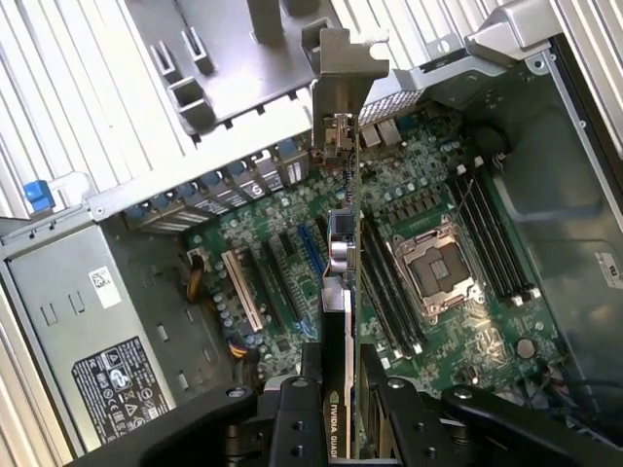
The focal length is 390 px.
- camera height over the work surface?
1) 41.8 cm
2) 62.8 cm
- 1) 41.8 cm
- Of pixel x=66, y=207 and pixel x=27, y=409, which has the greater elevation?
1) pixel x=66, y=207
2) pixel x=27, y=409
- 1) pixel x=66, y=207
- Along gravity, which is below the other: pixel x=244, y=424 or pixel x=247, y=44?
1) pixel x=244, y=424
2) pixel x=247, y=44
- 2) pixel x=247, y=44
